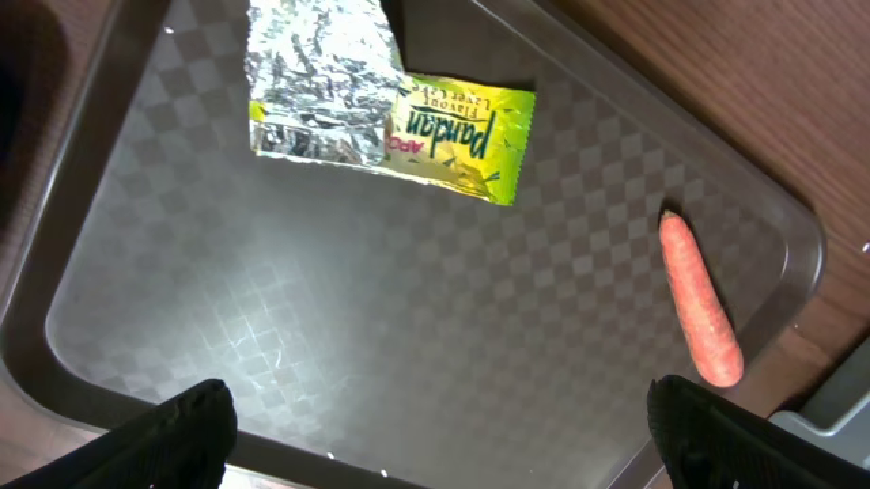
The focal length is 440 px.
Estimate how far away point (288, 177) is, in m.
0.219
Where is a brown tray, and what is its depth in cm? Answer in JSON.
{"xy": [432, 330], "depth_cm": 26.5}
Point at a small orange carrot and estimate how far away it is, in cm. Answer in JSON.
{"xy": [714, 348], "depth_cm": 28.0}
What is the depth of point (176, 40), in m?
0.190
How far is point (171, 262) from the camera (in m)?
0.224
